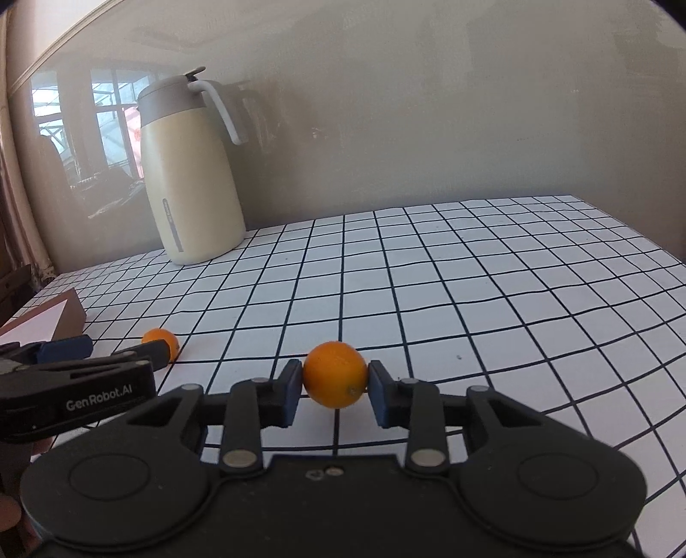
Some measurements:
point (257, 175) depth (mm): 497
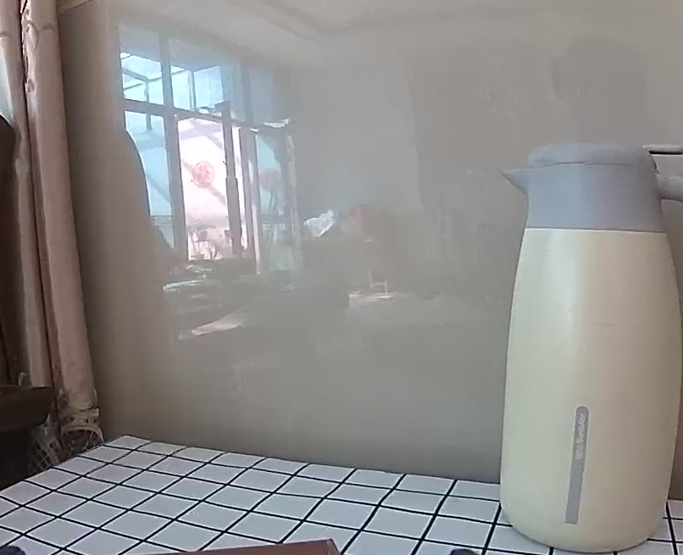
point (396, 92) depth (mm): 565
